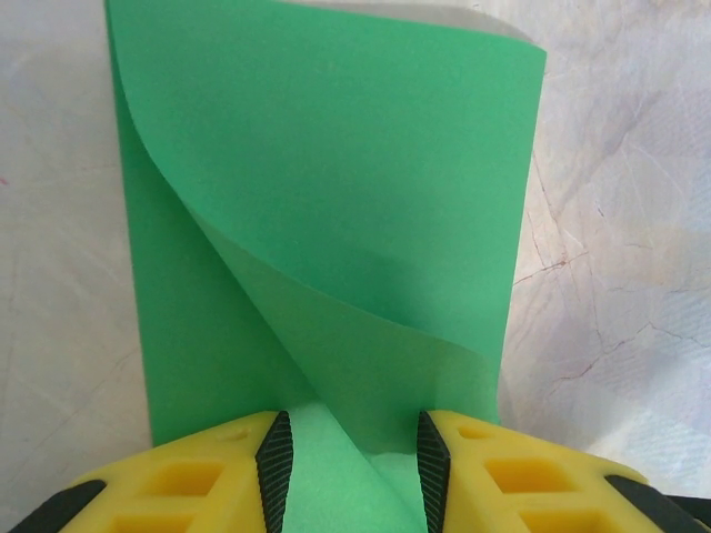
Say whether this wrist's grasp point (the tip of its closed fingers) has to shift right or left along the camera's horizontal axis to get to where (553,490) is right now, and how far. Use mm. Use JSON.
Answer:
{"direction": "right", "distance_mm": 29}

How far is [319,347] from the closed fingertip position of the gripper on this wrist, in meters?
0.020

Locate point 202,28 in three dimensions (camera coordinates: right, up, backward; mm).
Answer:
(-23, 37, -67)

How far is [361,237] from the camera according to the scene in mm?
92

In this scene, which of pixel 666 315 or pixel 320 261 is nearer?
pixel 320 261

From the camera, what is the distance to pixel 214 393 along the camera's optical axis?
8.3 cm

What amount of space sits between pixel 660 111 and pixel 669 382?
14.3 cm

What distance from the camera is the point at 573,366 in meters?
0.159

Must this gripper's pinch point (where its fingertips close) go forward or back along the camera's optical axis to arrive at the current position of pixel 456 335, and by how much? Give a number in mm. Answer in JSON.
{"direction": "forward", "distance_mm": 25}

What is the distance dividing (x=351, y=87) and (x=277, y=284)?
0.132ft

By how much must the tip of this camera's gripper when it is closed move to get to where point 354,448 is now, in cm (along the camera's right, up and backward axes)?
(0.1, -0.9, -1.5)

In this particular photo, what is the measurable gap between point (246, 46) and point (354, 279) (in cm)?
4.9

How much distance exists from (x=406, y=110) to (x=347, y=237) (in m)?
0.029

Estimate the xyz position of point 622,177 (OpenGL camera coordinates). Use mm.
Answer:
(92, 31, -146)

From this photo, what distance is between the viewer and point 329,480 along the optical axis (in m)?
0.105

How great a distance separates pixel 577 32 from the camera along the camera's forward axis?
0.115 m

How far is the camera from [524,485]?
0.070 m

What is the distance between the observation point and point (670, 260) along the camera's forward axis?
18.3cm

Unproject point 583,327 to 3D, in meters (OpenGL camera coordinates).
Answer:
(0.084, -0.021, -0.156)

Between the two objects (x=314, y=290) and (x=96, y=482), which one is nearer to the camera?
(x=96, y=482)

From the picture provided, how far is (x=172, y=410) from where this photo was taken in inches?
3.11

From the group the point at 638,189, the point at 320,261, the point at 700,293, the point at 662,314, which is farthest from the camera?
the point at 700,293

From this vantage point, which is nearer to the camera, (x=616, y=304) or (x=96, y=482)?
(x=96, y=482)

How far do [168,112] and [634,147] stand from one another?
14.8 cm

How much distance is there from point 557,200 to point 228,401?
0.348 ft

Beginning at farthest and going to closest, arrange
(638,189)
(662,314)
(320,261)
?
(662,314)
(638,189)
(320,261)

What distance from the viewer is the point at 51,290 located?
6.4 centimetres
